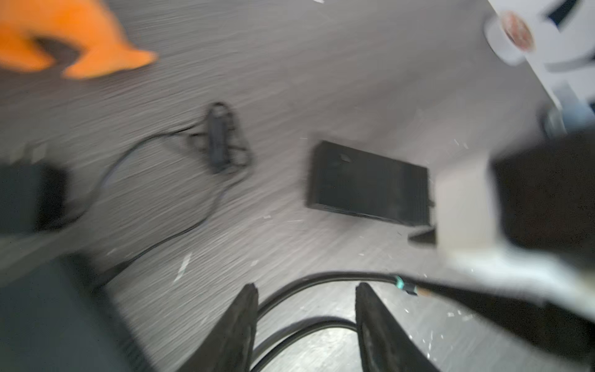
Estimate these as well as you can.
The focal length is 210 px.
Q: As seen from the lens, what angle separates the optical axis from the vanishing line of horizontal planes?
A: about 72°
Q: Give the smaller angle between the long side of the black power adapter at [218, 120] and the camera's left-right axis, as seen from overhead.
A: about 79°
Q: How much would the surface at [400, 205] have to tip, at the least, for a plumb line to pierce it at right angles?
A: about 1°
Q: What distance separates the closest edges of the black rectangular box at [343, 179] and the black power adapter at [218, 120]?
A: about 8.0 cm
